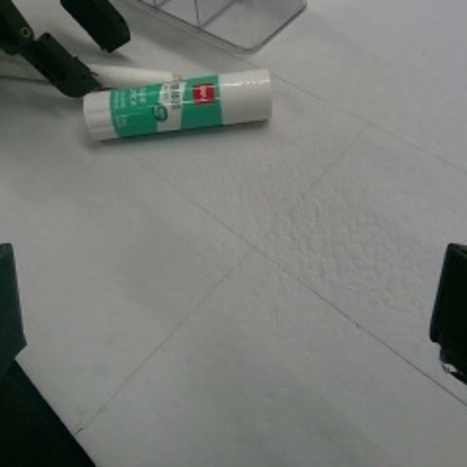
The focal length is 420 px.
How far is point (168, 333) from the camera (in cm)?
18.0
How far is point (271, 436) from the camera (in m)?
0.155
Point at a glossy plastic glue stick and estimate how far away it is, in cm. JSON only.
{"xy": [224, 100], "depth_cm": 21.0}
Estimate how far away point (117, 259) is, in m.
0.200
